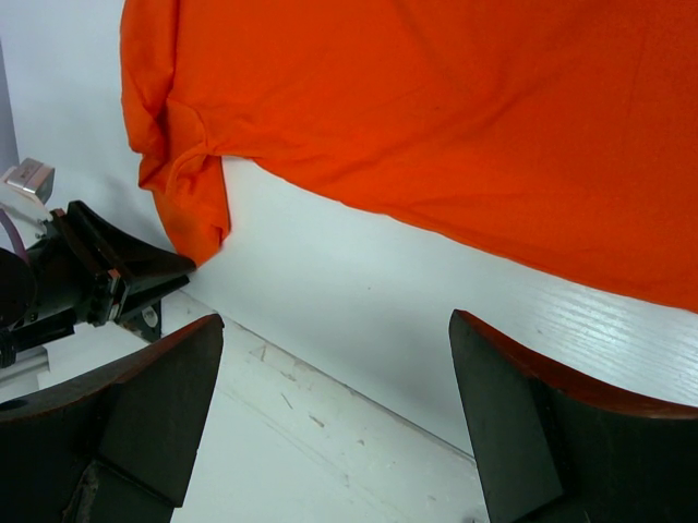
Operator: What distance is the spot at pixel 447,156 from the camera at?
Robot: 26.5 cm
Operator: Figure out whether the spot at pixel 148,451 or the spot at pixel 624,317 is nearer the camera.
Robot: the spot at pixel 148,451
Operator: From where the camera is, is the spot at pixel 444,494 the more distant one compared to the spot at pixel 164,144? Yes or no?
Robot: no
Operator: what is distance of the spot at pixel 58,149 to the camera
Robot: 55.4 cm
